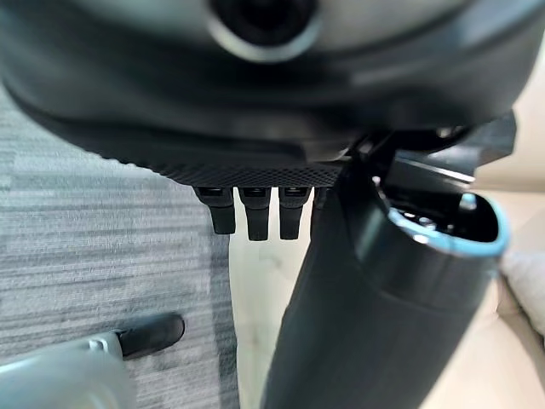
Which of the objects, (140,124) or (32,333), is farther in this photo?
(32,333)

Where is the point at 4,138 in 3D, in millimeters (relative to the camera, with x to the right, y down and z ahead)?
(-656, -178, 592)

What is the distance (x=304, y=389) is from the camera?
8.1 centimetres

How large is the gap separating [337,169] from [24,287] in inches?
29.02

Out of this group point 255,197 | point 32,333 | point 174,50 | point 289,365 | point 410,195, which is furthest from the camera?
point 32,333

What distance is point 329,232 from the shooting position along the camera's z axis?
0.068 meters

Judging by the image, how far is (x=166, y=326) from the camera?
1.846ft

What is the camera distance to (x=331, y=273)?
0.067 m

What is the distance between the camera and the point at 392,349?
62 mm

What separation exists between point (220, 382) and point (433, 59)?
0.702 m

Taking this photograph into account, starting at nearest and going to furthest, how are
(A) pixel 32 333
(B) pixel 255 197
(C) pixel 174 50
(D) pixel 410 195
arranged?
(C) pixel 174 50 < (D) pixel 410 195 < (B) pixel 255 197 < (A) pixel 32 333

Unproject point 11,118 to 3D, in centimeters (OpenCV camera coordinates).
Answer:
(-65.5, -22.9, 60.7)

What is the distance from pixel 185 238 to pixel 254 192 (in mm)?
563

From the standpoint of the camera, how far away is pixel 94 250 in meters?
0.589

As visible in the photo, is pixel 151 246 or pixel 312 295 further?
pixel 151 246

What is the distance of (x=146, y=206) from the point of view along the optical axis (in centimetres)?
63.4

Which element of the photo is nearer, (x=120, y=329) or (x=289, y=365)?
(x=289, y=365)

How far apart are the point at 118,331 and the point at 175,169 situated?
61.0cm

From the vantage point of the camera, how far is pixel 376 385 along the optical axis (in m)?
0.068

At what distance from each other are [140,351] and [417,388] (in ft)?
2.057

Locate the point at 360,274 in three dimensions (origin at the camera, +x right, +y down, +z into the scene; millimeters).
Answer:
(18, 14, 60)

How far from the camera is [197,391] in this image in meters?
0.571
